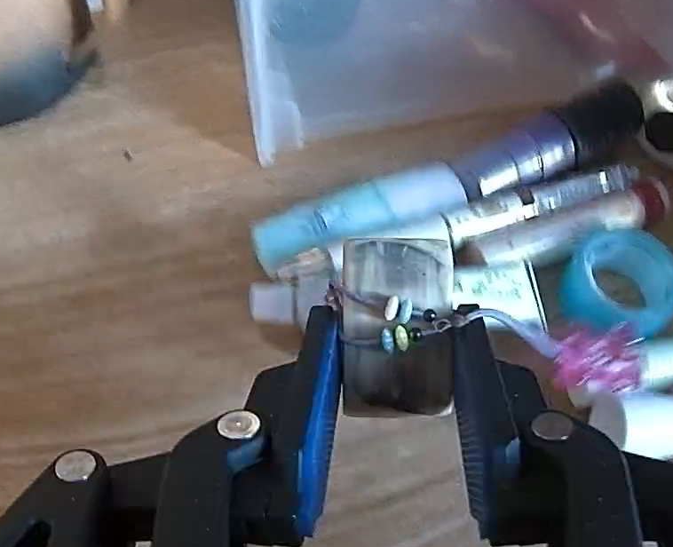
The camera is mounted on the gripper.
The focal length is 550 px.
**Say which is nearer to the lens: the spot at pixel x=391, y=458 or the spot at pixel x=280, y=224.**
It's the spot at pixel x=391, y=458.

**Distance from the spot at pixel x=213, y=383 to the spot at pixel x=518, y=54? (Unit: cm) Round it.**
Estimated: 16 centimeters.

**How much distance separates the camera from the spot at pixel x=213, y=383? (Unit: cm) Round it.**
The spot at pixel x=213, y=383 sits about 15 centimeters away.

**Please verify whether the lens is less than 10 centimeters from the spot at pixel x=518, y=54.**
nope

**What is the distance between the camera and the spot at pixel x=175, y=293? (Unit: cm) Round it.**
Its depth is about 17 centimeters.

